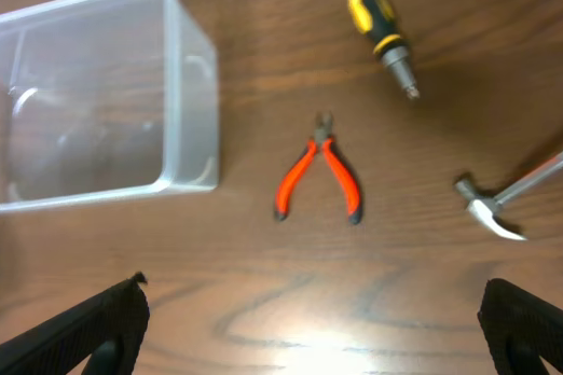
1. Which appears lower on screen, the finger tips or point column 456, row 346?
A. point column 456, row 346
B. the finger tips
A.
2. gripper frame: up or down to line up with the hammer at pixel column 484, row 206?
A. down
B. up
A.
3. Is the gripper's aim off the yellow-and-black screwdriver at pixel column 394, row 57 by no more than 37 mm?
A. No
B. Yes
A.
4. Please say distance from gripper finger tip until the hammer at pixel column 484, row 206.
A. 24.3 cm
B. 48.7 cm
A.
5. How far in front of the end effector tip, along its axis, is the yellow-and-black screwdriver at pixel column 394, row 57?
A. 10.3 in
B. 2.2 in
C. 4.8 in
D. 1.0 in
A.
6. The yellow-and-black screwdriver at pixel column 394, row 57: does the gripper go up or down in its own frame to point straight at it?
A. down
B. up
B.
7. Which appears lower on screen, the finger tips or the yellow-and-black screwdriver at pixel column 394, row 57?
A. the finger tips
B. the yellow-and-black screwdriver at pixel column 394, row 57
A.
